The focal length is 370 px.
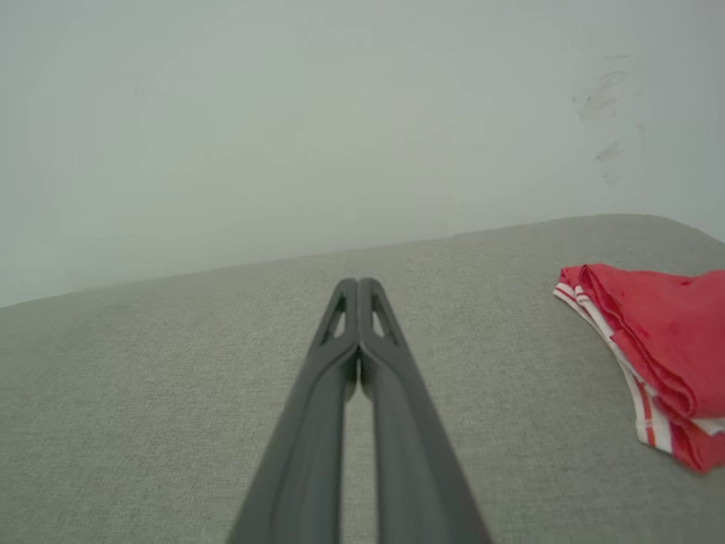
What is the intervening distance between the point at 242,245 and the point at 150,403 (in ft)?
1.513

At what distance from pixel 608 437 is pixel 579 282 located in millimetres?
126

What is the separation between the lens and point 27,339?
0.424 metres

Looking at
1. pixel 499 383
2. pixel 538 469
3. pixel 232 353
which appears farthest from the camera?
pixel 232 353

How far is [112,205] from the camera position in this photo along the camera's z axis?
0.688 meters

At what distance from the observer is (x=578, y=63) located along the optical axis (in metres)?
0.533

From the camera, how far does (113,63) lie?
0.570 metres

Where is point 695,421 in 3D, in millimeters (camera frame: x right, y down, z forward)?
(169, 76, 184)

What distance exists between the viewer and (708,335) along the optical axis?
20.9 centimetres

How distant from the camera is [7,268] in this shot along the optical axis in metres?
0.782

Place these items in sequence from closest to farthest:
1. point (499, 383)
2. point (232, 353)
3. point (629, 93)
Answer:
point (499, 383) → point (232, 353) → point (629, 93)

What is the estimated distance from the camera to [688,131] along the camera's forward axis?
0.567 metres

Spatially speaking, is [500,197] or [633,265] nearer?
[633,265]

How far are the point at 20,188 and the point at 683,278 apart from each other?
40.28 inches

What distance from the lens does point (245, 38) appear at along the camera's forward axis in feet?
1.785

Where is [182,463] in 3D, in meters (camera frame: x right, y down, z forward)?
(-0.116, 0.123, 0.232)

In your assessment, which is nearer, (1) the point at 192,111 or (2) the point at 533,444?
(2) the point at 533,444

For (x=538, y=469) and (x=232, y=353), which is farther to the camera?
(x=232, y=353)

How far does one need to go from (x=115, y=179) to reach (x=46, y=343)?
1.233 ft

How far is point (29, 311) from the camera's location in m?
0.521

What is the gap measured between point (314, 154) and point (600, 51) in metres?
0.455

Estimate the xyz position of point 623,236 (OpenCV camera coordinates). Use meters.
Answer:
(0.280, -0.038, 0.396)

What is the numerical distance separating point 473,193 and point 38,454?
63.4 cm
